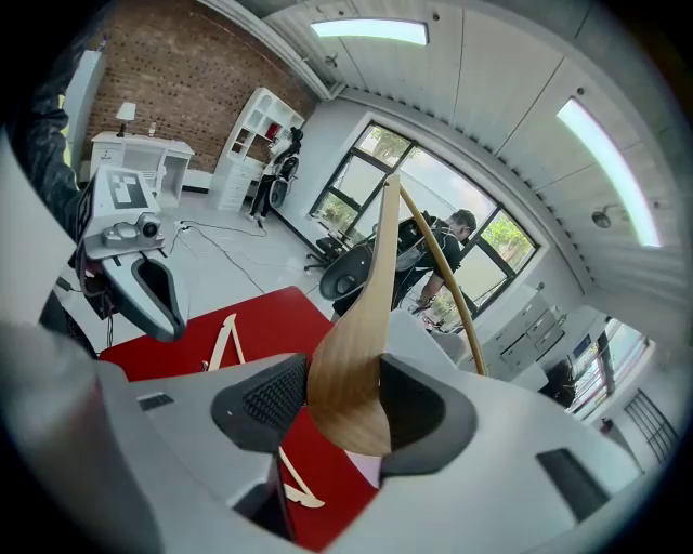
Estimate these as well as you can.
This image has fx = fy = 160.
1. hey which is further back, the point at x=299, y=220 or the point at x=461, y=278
point at x=299, y=220
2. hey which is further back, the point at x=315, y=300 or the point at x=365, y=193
point at x=365, y=193
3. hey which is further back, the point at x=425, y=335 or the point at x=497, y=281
point at x=497, y=281
